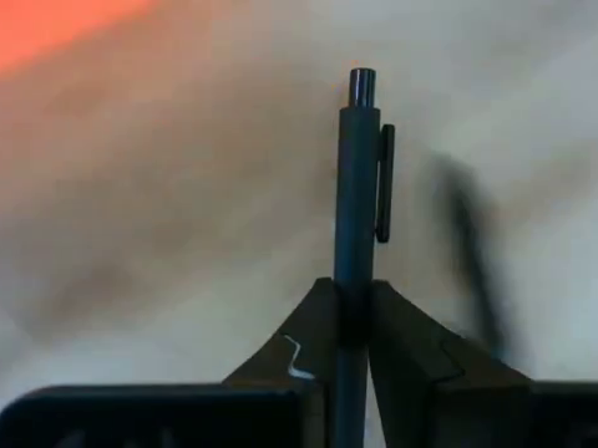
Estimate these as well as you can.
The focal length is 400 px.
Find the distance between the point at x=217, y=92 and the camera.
130 millimeters
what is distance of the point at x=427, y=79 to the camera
133 millimeters
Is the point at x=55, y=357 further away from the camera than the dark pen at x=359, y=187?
yes
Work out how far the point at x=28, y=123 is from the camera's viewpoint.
124 millimeters
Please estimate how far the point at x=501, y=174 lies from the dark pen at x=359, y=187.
65 millimeters
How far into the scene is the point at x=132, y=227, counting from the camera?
133 millimeters
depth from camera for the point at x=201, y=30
126 millimeters
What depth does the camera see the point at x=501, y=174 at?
134 millimeters
